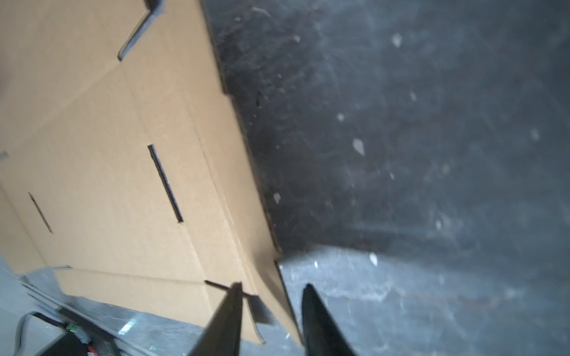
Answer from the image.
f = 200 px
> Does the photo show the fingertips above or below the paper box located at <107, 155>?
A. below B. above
A.
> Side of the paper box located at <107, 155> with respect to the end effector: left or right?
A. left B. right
A.
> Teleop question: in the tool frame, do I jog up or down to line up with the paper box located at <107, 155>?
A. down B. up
B.
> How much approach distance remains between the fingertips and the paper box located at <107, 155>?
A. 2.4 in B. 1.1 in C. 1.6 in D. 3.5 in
D.
